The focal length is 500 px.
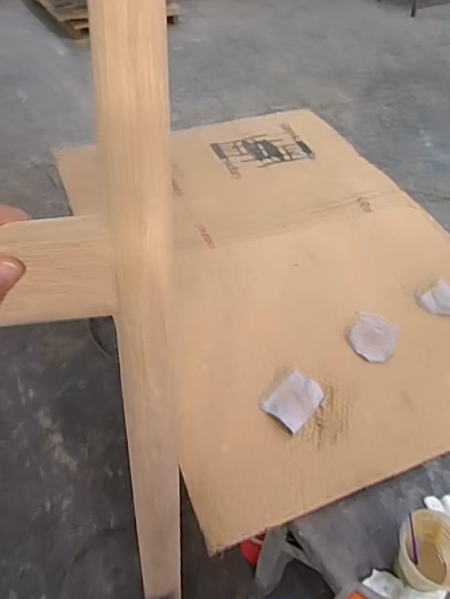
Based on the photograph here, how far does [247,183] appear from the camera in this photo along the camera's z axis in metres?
1.612

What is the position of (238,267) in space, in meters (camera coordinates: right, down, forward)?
(0.039, -0.087, 1.350)

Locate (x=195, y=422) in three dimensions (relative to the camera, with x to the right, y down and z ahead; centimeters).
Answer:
(-5.6, 24.4, 103.2)

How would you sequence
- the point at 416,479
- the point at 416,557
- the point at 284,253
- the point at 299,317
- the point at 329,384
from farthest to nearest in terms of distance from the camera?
the point at 284,253
the point at 299,317
the point at 329,384
the point at 416,479
the point at 416,557

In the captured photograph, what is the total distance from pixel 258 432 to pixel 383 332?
0.409 meters

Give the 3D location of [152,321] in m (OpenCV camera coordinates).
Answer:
(-0.043, 0.013, 0.310)

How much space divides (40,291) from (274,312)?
0.965 metres

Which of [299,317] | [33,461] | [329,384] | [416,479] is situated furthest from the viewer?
[33,461]

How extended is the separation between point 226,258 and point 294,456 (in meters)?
0.582

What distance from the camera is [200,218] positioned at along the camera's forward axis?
1487mm

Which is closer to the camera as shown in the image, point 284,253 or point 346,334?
point 346,334

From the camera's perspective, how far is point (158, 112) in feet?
0.809

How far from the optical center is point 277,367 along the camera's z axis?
1.134 meters

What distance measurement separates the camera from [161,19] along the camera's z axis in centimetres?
23.1

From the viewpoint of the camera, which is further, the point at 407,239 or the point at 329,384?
the point at 407,239

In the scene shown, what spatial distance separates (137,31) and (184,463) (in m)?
0.868

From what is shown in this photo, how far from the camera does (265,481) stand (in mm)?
960

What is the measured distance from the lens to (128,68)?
231 millimetres

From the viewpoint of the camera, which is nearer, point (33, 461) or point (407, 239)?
point (407, 239)

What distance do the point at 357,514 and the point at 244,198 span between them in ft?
3.151

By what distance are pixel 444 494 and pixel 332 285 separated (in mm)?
560

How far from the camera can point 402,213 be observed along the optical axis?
4.994 ft

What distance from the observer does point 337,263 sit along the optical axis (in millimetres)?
1381
